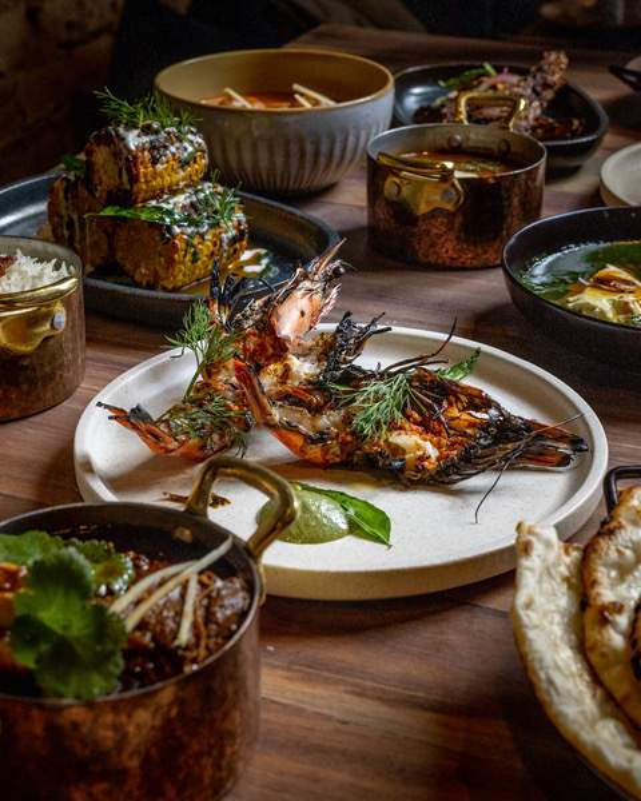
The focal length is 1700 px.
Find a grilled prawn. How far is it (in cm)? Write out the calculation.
Location: (405, 425)
Opposite edges: (247, 401), (584, 449)
Size in pixels = √((584 - 247)² + (449 - 401)²) = 340 px
True size ≈ 17.8 cm
Distance = focal length × true size / size in pixels = 1700 × 17.8 / 340 = 89.0 cm
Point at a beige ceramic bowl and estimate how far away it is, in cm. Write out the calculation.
Location: (285, 131)
Opposite edges: (159, 91), (389, 123)
Size in pixels = √((389 - 159)² + (123 - 91)²) = 232 px
True size ≈ 16.5 cm
Distance = focal length × true size / size in pixels = 1700 × 16.5 / 232 = 120.9 cm
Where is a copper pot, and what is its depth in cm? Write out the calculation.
Location: (449, 198)
Opposite edges: (370, 227), (544, 147)
Size in pixels = √((544 - 370)² + (227 - 147)²) = 192 px
True size ≈ 12.6 cm
Distance = focal length × true size / size in pixels = 1700 × 12.6 / 192 = 111.6 cm
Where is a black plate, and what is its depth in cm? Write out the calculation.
Location: (560, 107)
Opposite edges: (394, 78), (602, 134)
Size in pixels = √((602 - 394)² + (134 - 78)²) = 215 px
True size ≈ 17.8 cm
Distance = focal length × true size / size in pixels = 1700 × 17.8 / 215 = 140.7 cm
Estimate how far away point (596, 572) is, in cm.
76.2
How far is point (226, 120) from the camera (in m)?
1.182
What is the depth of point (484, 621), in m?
0.816
